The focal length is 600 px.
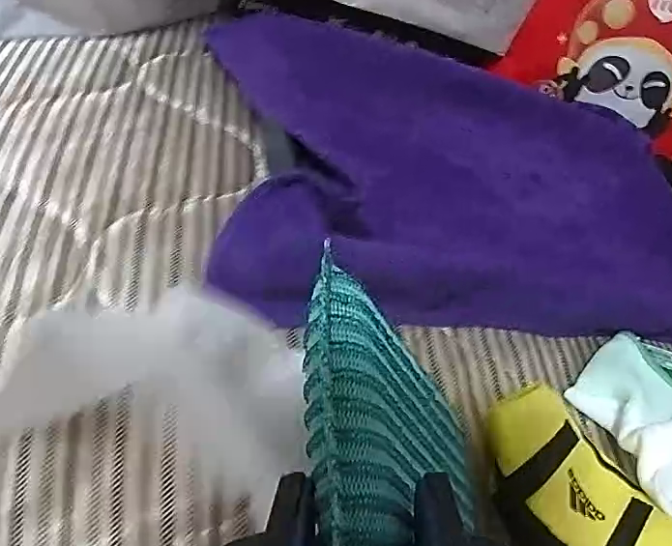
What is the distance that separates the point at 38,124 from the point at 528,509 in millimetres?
280

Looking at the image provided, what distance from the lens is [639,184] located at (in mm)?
443

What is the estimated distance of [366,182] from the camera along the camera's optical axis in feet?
1.041

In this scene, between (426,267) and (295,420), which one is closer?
(295,420)

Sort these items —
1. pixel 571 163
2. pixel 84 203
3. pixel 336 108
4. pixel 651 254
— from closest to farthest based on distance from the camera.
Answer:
pixel 84 203
pixel 336 108
pixel 651 254
pixel 571 163

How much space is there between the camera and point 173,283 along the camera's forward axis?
0.232 meters

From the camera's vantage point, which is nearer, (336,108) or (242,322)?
(242,322)

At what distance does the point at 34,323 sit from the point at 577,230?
0.325 meters

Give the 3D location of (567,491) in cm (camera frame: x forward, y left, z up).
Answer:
(20.4, -8.9, -8.2)

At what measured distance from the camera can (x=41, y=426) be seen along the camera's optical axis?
0.172 metres

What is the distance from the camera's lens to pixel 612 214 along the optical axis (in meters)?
0.409

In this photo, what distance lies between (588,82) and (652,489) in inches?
13.95

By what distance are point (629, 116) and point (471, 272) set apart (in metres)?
0.342

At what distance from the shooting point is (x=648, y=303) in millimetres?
290

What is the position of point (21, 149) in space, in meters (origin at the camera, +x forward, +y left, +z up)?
(0.253, 0.150, 0.063)

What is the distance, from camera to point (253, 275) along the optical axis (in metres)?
0.219

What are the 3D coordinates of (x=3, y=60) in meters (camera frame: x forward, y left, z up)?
(0.293, 0.193, 0.129)

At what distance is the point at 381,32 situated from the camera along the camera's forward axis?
0.427m

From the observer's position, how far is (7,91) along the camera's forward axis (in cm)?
27.7

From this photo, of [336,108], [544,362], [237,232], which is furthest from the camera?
[336,108]

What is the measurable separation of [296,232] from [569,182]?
0.898ft

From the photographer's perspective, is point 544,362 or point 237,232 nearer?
point 237,232

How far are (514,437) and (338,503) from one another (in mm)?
105
